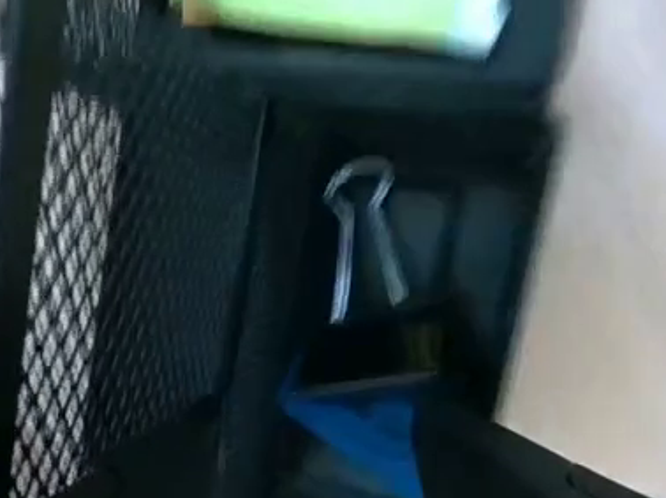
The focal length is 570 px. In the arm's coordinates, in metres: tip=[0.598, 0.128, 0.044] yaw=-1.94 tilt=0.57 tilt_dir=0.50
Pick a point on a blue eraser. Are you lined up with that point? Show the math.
Blue eraser: at (360, 428)
Spot straight below the gripper: (357, 407)
Gap right in the image ≈ 0.001 m
Gap up in the image ≈ -0.005 m
Image right, in the arm's axes = (cos(yaw), sin(yaw)) = (cos(-1.94), sin(-1.94)) = (-0.361, -0.933)
Image up, in the arm's axes = (-sin(yaw), cos(yaw)) = (0.933, -0.361)
Move = gap right * image right + gap up * image up = 0.001 * (-0.361, -0.933) + (-0.005) * (0.933, -0.361) = (-0.005, 0.001) m
New position = tip + move = (0.598, 0.128) + (-0.005, 0.001) = (0.593, 0.129) m
Length of the move = sqrt((-0.005)^2 + 0.001^2) = 0.005 m
Lined up (within 0.02 m)? 0.005 < 0.02, so yes
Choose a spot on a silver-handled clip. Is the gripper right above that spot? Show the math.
Silver-handled clip: at (360, 238)
Spot straight below the gripper: (357, 407)
Gap right in the image ≈ -0.001 m
Gap up in the image ≈ 0.039 m
Image right, in the arm's axes = (cos(yaw), sin(yaw)) = (cos(-1.94), sin(-1.94)) = (-0.361, -0.933)
Image up, in the arm's axes = (-sin(yaw), cos(yaw)) = (0.933, -0.361)
Move = gap right * image right + gap up * image up = -0.001 * (-0.361, -0.933) + 0.039 * (0.933, -0.361) = (0.037, -0.013) m
New position = tip + move = (0.598, 0.128) + (0.037, -0.013) = (0.635, 0.115) m
Length of the move = sqrt(0.037^2 + (-0.013)^2) = 0.039 m
Lined up (within 0.02 m)? 0.039 >= 0.02, so no
